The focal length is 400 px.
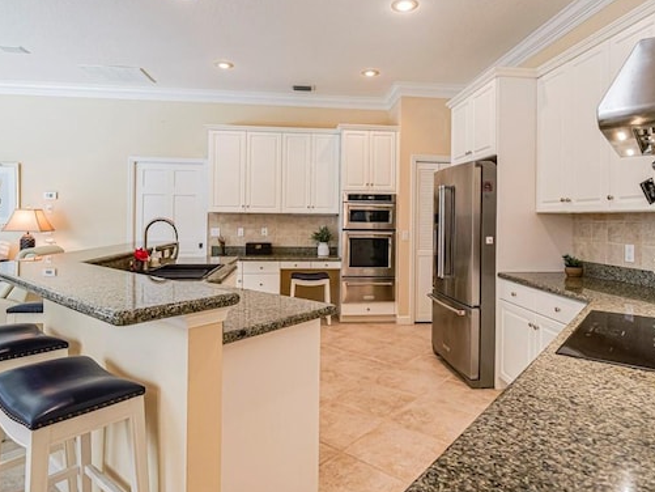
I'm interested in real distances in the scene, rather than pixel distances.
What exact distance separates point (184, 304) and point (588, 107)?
2617 mm

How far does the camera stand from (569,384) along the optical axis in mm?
950

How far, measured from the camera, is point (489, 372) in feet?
9.95

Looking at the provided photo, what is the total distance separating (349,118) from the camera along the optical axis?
18.2ft

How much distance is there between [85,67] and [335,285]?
12.5ft

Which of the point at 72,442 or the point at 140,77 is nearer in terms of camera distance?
the point at 72,442

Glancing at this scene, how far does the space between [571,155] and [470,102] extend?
1059 millimetres

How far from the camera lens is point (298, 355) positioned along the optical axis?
1.69 metres

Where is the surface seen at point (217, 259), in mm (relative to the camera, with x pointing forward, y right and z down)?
(3764, -994, 120)

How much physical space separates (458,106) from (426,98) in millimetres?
1472

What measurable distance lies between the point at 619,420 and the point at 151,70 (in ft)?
16.9

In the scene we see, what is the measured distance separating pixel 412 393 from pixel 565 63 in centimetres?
255

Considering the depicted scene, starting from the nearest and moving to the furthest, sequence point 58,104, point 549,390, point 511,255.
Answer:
point 549,390, point 511,255, point 58,104

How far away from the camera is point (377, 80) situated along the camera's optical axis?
15.5 ft

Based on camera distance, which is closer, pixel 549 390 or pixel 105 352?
pixel 549 390

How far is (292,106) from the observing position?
215 inches

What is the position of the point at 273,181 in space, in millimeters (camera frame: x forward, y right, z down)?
(5202, -675, -836)

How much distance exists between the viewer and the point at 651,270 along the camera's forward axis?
93.1 inches

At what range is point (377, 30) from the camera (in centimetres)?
346

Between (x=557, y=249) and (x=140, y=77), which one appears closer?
(x=557, y=249)

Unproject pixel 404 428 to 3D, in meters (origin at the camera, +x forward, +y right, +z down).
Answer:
(2.49, 0.48, 1.12)

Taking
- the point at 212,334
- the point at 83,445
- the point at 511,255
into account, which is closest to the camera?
the point at 212,334

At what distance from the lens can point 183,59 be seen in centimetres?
426
